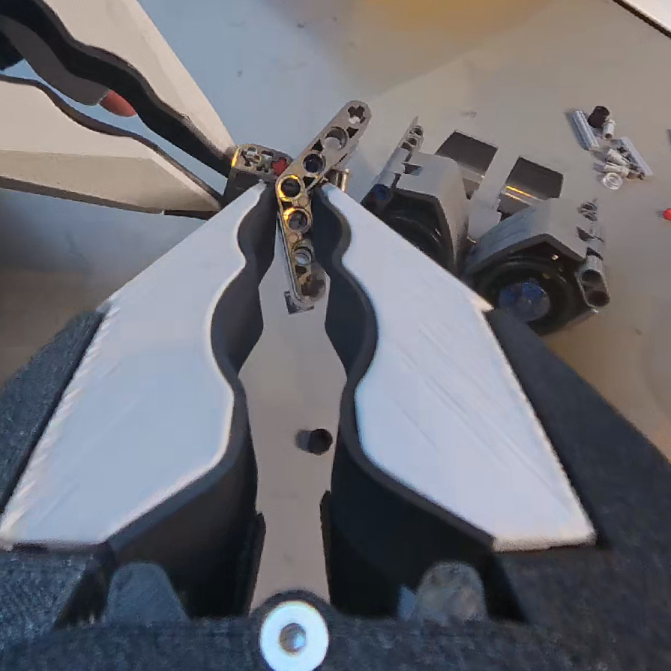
Tell me the distance from the viewpoint to the spot at (11, 635). Round it. Spell it out.
six centimetres

Say how far the spot at (149, 289) is from the spot at (439, 248). Round it. Spell it out.
twelve centimetres

Along the viewing direction, how far away is the spot at (439, 248)? Round it. Spell it out.
twenty centimetres

Tell me how far into the scene the spot at (149, 289) sits, measured from the camera. Round it. Spell it out.
ten centimetres

How far is the spot at (515, 654) from me, looking through this camera? Round it. Spell it out.
six centimetres

depth of the spot at (401, 229)
Round it. Spell it out.
twenty centimetres

